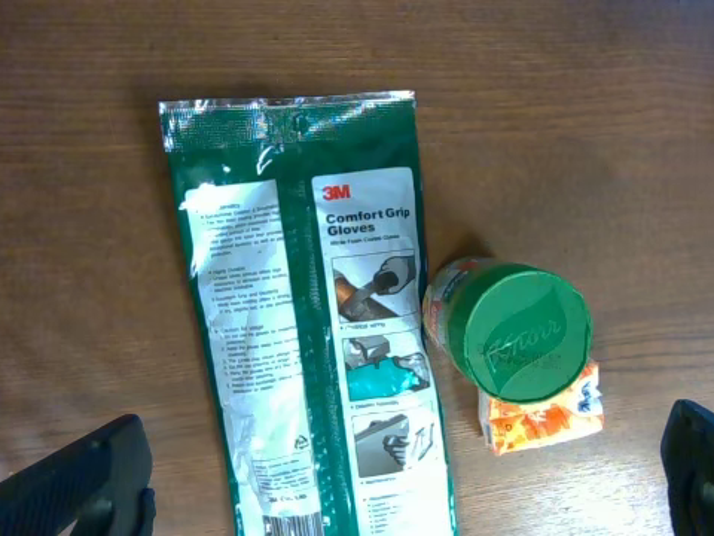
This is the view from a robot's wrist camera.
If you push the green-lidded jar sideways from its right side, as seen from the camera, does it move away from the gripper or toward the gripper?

Toward the gripper.

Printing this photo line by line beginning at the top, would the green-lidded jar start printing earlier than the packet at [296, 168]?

No.

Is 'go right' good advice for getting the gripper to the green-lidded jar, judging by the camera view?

Yes.

